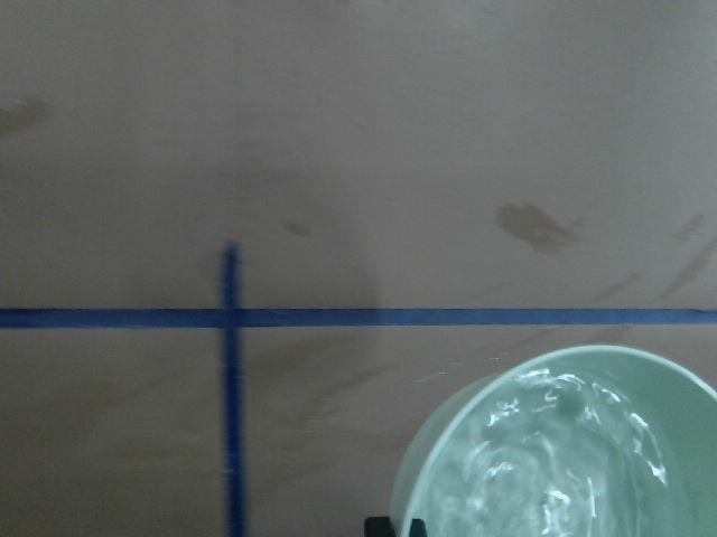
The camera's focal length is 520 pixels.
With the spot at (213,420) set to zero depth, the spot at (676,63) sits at 6 centimetres.
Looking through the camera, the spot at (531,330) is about 32 centimetres away.
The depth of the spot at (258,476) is 29 centimetres.
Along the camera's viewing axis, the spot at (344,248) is 30 centimetres out.
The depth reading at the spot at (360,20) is 30 centimetres.
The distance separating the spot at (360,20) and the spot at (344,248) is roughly 13 centimetres.
